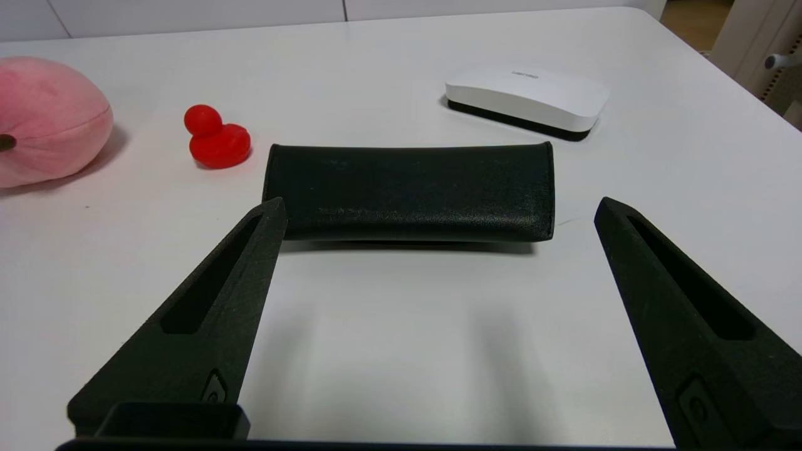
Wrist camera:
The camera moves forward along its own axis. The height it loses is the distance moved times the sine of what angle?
roughly 44 degrees
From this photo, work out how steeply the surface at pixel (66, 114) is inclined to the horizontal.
roughly 52 degrees
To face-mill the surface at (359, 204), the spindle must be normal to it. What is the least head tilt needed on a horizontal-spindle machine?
roughly 64 degrees
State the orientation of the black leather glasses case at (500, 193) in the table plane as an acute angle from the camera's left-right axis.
roughly 4 degrees
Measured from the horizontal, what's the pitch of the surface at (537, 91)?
roughly 3 degrees
